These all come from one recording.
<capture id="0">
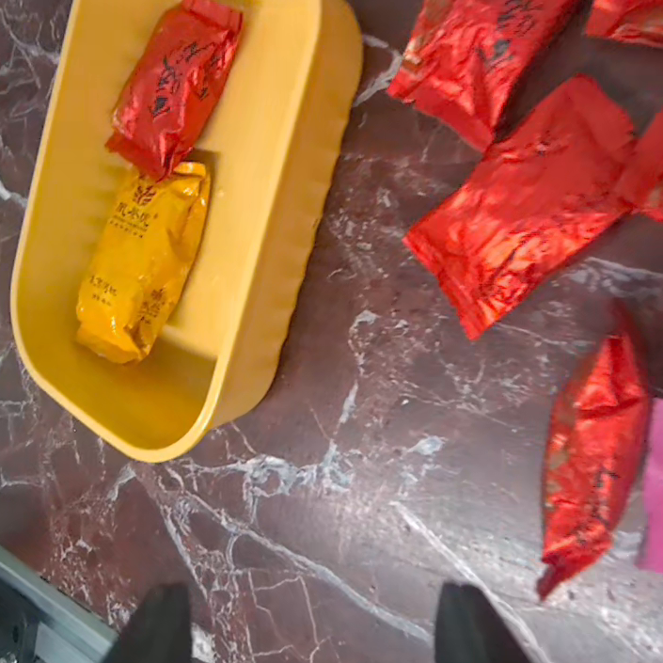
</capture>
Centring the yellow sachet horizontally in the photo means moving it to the right.
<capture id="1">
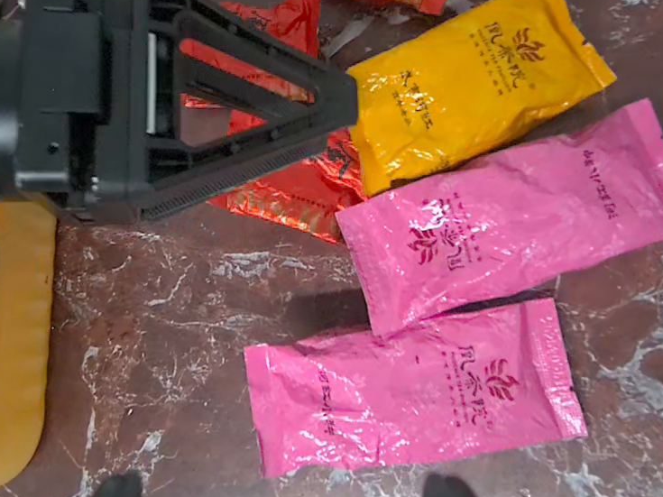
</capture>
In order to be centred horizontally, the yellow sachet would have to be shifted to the left.
